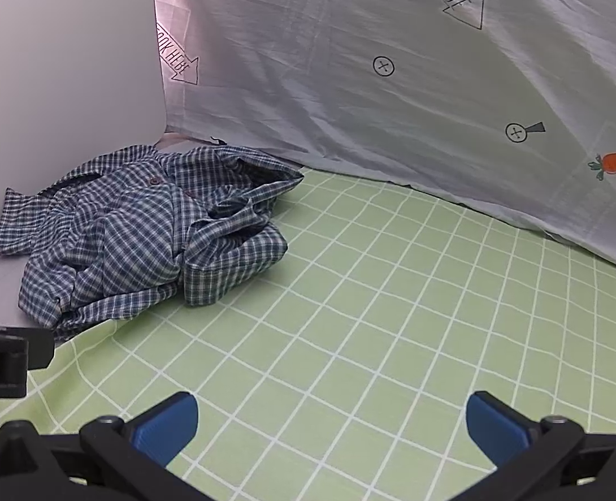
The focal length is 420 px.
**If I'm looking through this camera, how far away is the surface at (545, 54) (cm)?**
39.3 centimetres

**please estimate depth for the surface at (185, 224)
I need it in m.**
0.388 metres

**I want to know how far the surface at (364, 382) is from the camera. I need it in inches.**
12.5 inches

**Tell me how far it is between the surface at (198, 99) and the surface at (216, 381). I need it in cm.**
55.1 centimetres

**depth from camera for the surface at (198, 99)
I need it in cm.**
70.3 centimetres

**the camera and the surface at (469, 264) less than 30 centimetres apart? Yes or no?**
No

